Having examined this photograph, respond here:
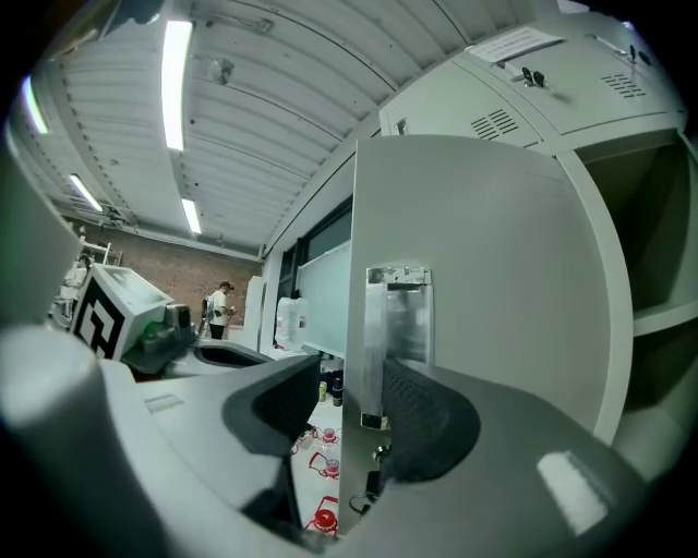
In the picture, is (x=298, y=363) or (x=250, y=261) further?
(x=250, y=261)

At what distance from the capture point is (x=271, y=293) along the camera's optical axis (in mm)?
3355

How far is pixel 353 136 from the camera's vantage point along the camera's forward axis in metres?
1.34

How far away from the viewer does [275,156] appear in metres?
1.60

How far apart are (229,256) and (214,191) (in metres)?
2.16

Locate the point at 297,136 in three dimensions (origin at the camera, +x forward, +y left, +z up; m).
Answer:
(1.380, 0.573, 1.481)

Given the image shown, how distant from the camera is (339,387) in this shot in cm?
129.5

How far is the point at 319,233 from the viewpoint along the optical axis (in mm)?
2665

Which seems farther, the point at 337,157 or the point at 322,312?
the point at 322,312

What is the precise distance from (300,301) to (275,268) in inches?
98.20

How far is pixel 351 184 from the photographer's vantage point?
5.772 feet

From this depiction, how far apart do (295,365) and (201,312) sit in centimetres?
477.4

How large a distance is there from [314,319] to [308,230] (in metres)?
1.57

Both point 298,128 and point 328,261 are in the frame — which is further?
point 328,261

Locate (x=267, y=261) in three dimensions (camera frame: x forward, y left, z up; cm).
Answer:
(376.4, 204.5, 40.2)

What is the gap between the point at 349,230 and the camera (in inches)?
76.69

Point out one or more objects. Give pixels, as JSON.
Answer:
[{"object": "open locker door", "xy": [492, 252]}]

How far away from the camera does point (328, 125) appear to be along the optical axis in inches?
50.45
